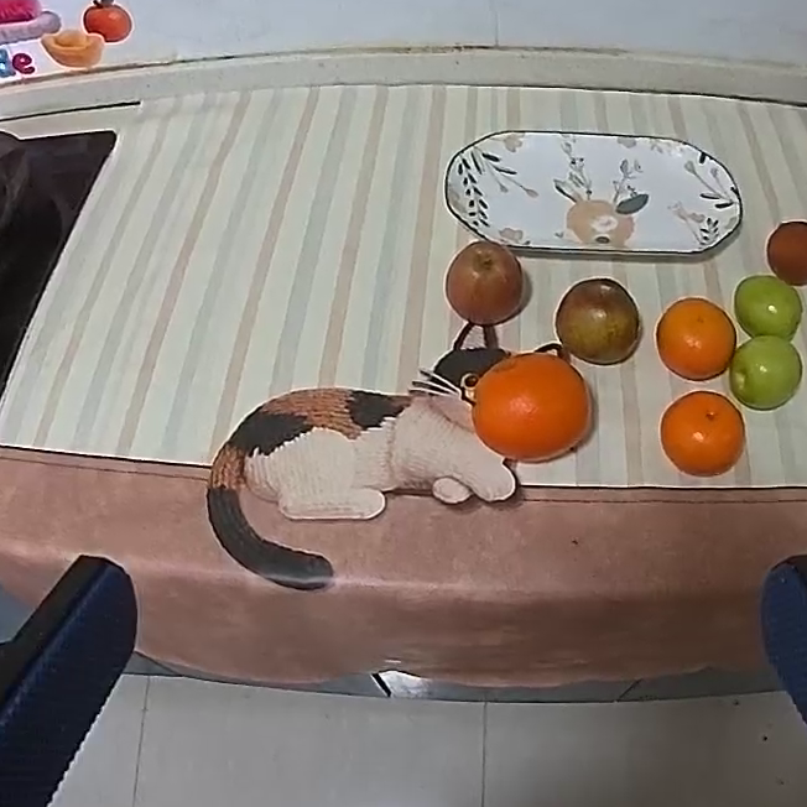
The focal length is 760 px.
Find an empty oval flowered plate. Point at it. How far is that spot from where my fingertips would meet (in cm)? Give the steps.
Where the fingertips would meet: pixel (445, 535), depth ≈ 13.1 cm
Empty oval flowered plate: pixel (504, 214), depth ≈ 68.9 cm
Forward = object depth - fingertip depth = 68.9 - 13.1 = 55.8 cm
Right of the fingertips ≈ 5.3 cm
Down from the fingertips ≈ -14.7 cm
Straight-line distance = √(forward² + right² + down²) = √(55.8² + 5.3² + (-14.7)²) = 57.9 cm
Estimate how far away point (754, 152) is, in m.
0.744
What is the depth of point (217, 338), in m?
0.629
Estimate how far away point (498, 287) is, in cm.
59.1
